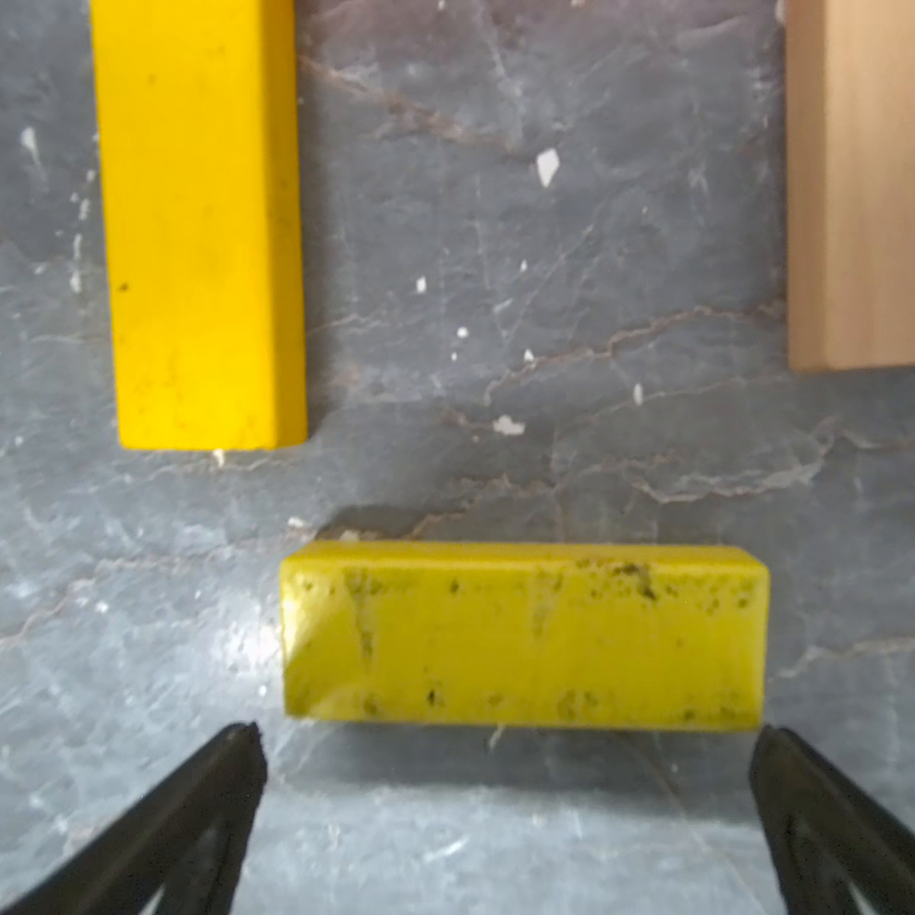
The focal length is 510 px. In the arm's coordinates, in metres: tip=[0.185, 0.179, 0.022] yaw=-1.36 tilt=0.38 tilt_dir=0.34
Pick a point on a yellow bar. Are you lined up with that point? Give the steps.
Yellow bar: pixel (202, 222)
Where the gripper would land: (522, 702)
Offset right in the picture ≈ -0.056 m
Offset up in the picture ≈ 0.089 m
Picture right, in the arm's axes = (cos(yaw), sin(yaw)) = (cos(-1.36), sin(-1.36)) = (0.209, -0.978)
Picture up, in the arm's axes = (-sin(yaw), cos(yaw)) = (0.978, 0.209)
Move = offset right · picture right + offset up · picture up = -0.056 · (0.209, -0.978) + 0.089 · (0.978, 0.209) = (0.075, 0.073) m
Goal = tip + move = (0.185, 0.179) + (0.075, 0.073) = (0.260, 0.252) m
Distance to move = √(0.075² + 0.073²) = 0.105 m
Lined up (within 0.02 m)? 0.105 ≥ 0.02, so no
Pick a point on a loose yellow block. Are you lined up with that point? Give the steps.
Loose yellow block: pixel (522, 635)
Where the gripper would land: (522, 702)
Offset right in the picture ≈ 0.000 m
Offset up in the picture ≈ 0.021 m
Picture right, in the arm's axes = (cos(yaw), sin(yaw)) = (cos(-1.36), sin(-1.36)) = (0.209, -0.978)
Picture up, in the arm's axes = (-sin(yaw), cos(yaw)) = (0.978, 0.209)
Move = offset right · picture right + offset up · picture up = 0.000 · (0.209, -0.978) + 0.021 · (0.978, 0.209) = (0.021, 0.004) m
Goal = tip + move = (0.185, 0.179) + (0.021, 0.004) = (0.206, 0.183) m
Distance to move = √(0.021² + 0.004²) = 0.021 m
Lined up (within 0.02 m)? 0.021 ≥ 0.02, so no
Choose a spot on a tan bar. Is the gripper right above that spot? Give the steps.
Tan bar: pixel (894, 183)
Where the gripper would land: (522, 702)
Offset right in the picture ≈ 0.061 m
Offset up in the picture ≈ 0.095 m
Picture right, in the arm's axes = (cos(yaw), sin(yaw)) = (cos(-1.36), sin(-1.36)) = (0.209, -0.978)
Picture up, in the arm's axes = (-sin(yaw), cos(yaw)) = (0.978, 0.209)
Move = offset right · picture right + offset up · picture up = 0.061 · (0.209, -0.978) + 0.095 · (0.978, 0.209) = (0.106, -0.040) m
Goal = tip + move = (0.185, 0.179) + (0.106, -0.040) = (0.291, 0.139) m
Distance to move = √(0.106² + (-0.040)²) = 0.113 m
Lined up (within 0.02 m)? 0.113 ≥ 0.02, so no
